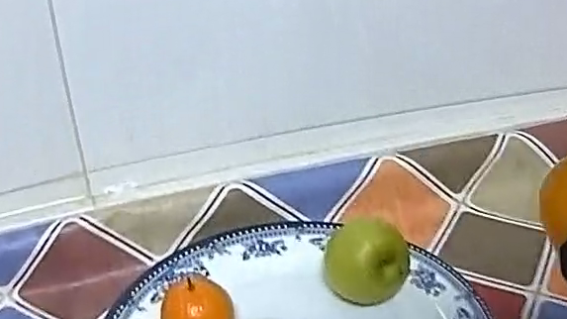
[request] Scanning this photo from top to bottom, which do you reach first, the small mandarin at 196,314 or the green apple?
[reply] the green apple
[request] To carry the small mandarin at 196,314 over to the green apple, should the arm head toward the right side of the frame?
[reply] yes
[request] Looking from the camera, on which side of the small mandarin at 196,314 would you fail to find the green apple, left or right?
[reply] left
